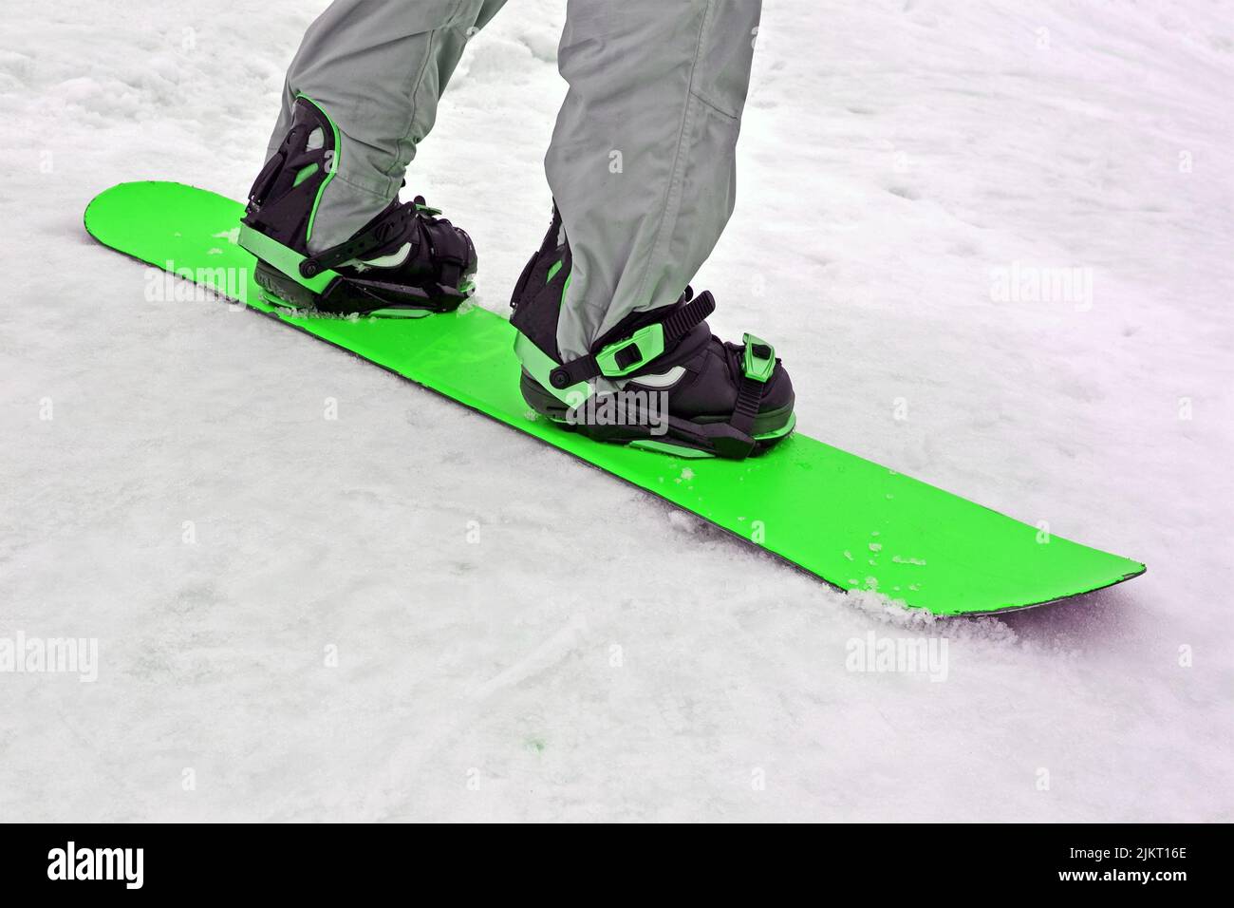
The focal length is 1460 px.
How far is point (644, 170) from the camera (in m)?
1.44
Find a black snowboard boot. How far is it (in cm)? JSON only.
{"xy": [650, 373], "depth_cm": 153.9}
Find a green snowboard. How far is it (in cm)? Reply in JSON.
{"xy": [729, 494], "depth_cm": 149.1}
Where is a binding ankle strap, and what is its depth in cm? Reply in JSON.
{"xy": [634, 346], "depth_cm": 151.5}
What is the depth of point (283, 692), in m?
1.18
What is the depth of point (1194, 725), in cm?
126.8
